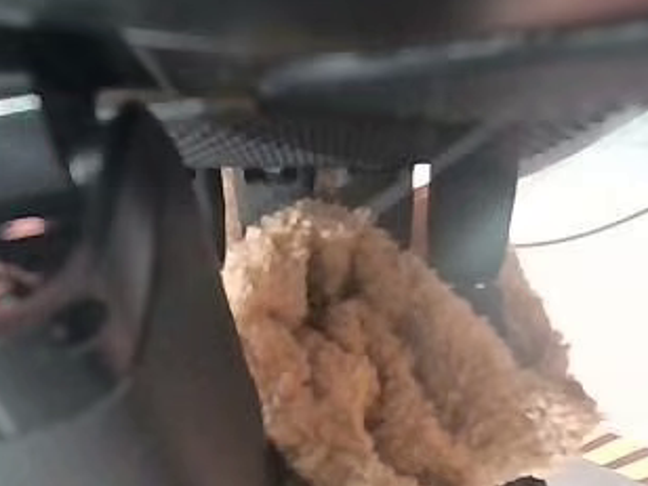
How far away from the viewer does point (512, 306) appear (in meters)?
0.11

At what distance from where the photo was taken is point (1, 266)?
6.1cm

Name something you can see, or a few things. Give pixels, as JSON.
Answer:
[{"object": "fabric", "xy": [386, 394]}]

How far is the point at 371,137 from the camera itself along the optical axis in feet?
0.28

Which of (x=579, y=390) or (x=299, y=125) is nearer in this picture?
(x=299, y=125)

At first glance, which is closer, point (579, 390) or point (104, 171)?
point (104, 171)

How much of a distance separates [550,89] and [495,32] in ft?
0.04

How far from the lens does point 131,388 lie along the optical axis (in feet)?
0.22

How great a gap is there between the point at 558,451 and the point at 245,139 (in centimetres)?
6.9

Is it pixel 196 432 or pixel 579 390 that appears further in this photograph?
pixel 579 390

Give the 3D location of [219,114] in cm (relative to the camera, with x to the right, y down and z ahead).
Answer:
(-1.2, -1.4, 7.6)

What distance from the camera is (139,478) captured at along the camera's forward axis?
72mm

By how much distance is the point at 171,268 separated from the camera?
69mm

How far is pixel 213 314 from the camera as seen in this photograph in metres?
0.08

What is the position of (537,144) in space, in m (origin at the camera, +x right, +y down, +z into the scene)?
(0.031, -0.014, 0.097)

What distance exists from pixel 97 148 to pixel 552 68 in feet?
0.15

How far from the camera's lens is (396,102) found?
0.233ft
